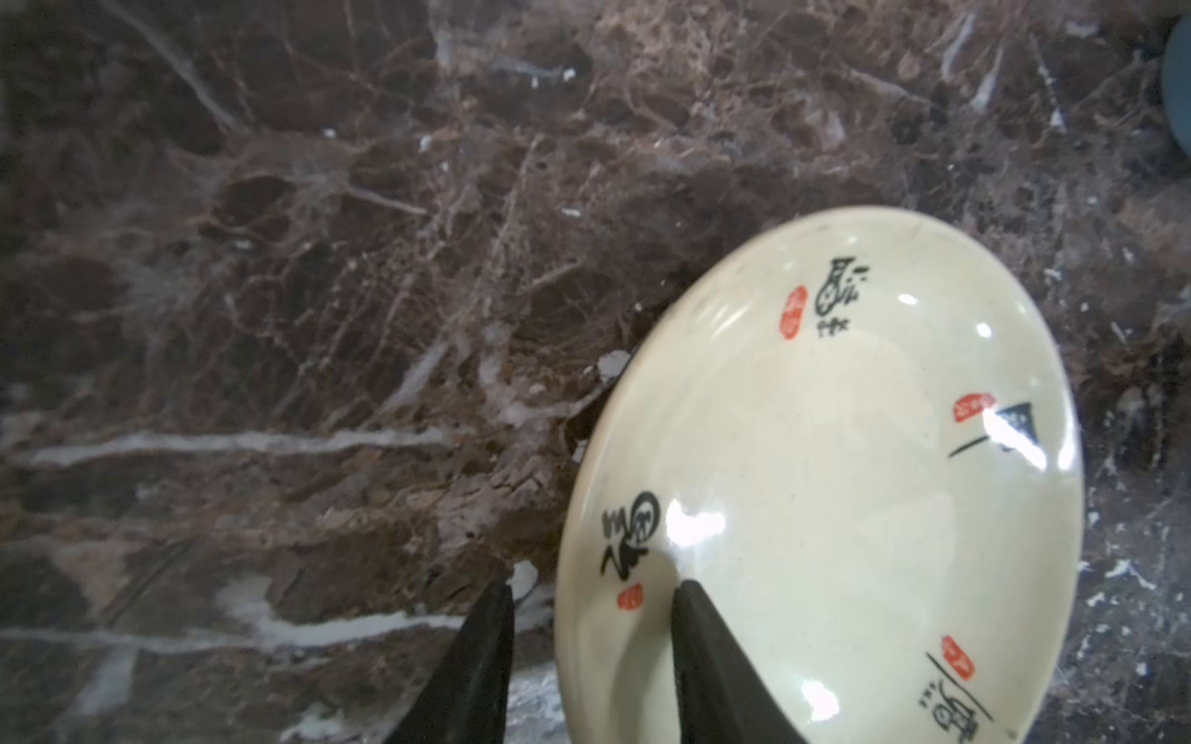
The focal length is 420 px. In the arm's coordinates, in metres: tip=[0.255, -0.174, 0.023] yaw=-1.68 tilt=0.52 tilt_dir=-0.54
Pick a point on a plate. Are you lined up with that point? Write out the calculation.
Plate: at (833, 456)
Where the gripper would land: (588, 613)
Error right in the image ≈ 0.068 m
Error up in the image ≈ 0.030 m
Image right, in the arm's axes = (cos(yaw), sin(yaw)) = (cos(-1.68), sin(-1.68)) = (-0.109, -0.994)
Image up, in the arm's axes = (-sin(yaw), cos(yaw)) = (0.994, -0.109)
Move = error right × image right + error up × image up = 0.068 × (-0.109, -0.994) + 0.030 × (0.994, -0.109) = (0.022, -0.071) m
New position = tip + move = (0.255, -0.174) + (0.022, -0.071) = (0.277, -0.245) m
Distance to move = √(0.022² + (-0.071)²) = 0.074 m
Lined up (within 0.02 m)? 0.074 ≥ 0.02, so no
